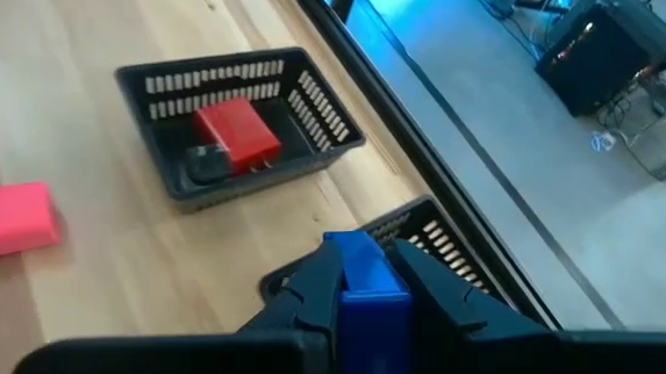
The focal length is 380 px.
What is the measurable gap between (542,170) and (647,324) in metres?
0.874

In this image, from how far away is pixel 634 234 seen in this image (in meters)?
2.068

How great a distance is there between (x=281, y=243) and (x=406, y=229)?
0.099 meters

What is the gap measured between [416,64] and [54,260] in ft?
7.163

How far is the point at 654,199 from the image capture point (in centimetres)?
234.5

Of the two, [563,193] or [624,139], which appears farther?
[624,139]

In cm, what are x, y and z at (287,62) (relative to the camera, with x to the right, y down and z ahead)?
(-4.0, -11.1, 33.6)

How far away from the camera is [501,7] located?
2854mm

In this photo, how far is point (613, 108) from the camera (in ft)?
8.560

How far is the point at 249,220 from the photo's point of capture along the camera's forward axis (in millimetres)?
292

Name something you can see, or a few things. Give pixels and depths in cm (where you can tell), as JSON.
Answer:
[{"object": "small blue block", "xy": [366, 279], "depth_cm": 8.4}, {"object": "black mesh tray", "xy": [305, 91]}]

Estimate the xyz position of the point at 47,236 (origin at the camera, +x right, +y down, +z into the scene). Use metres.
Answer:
(-0.169, 0.029, 0.221)

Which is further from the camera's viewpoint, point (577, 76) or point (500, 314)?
point (577, 76)

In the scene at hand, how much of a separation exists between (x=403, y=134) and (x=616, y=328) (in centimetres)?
185.9

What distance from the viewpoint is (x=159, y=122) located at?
0.993 feet

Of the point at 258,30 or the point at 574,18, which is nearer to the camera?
the point at 258,30

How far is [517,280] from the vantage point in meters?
0.326

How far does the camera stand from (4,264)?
0.727 ft
